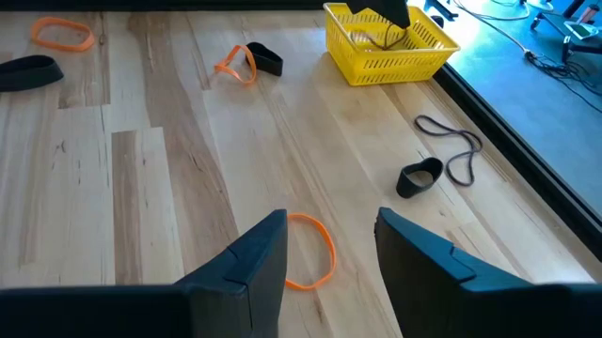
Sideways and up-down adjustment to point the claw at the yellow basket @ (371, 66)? Move 6.4 centimetres right and 4.4 centimetres up to align with the yellow basket.
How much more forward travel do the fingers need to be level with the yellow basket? That'd be 28.6 centimetres.
